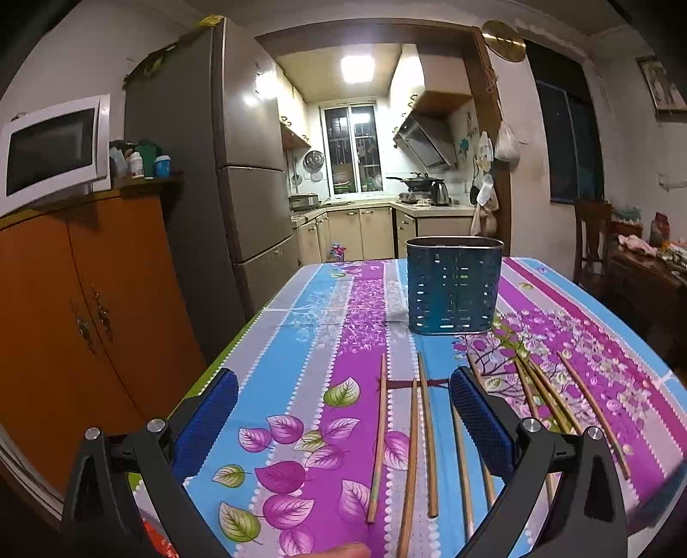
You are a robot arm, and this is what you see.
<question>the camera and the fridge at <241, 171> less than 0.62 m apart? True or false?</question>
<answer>False</answer>
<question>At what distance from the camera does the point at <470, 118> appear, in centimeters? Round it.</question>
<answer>Approximately 152 cm</answer>
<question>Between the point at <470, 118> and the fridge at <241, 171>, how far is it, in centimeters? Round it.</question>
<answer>Approximately 175 cm</answer>
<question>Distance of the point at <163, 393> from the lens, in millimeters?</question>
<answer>Approximately 704 mm</answer>
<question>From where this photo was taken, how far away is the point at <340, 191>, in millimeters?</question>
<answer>Approximately 3522 mm</answer>
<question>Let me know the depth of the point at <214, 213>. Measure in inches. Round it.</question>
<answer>Approximately 33 in</answer>
